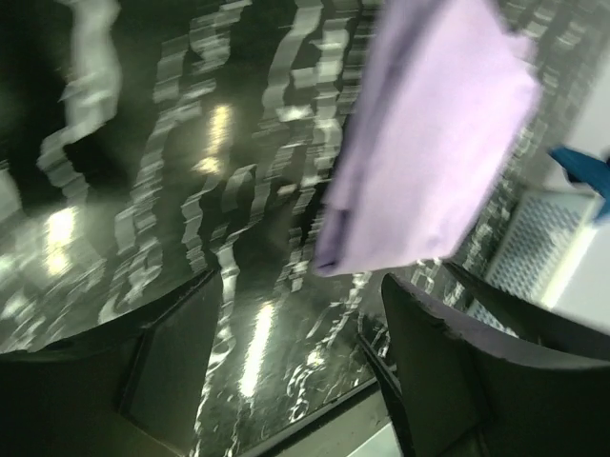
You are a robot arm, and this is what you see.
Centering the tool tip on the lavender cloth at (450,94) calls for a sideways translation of 10.9 centimeters to the right.
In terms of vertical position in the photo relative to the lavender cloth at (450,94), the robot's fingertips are further down.
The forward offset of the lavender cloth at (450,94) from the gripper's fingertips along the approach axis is 17.8 centimeters.
